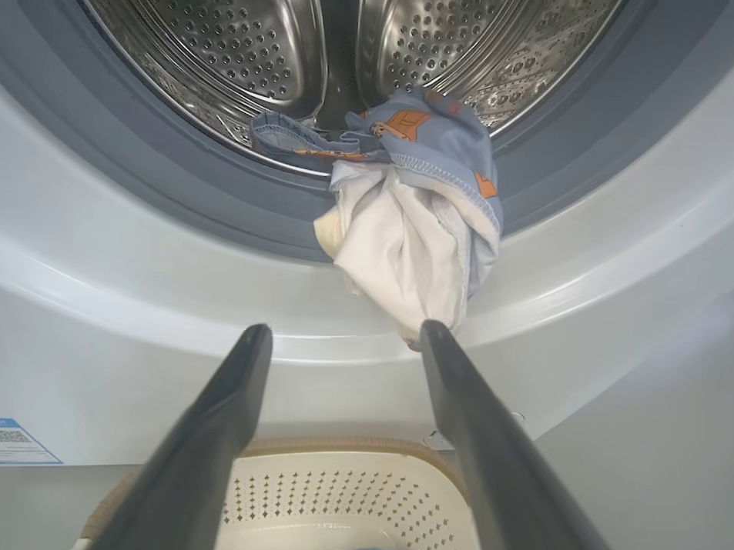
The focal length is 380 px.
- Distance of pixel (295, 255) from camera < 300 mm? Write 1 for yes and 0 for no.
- 1
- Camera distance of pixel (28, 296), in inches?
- 6.9 in
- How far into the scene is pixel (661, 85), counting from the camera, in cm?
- 16.9 cm
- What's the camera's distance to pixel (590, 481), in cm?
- 46.6 cm
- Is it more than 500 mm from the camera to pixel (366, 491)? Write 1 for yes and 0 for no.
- 0
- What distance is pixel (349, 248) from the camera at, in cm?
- 18.3 cm
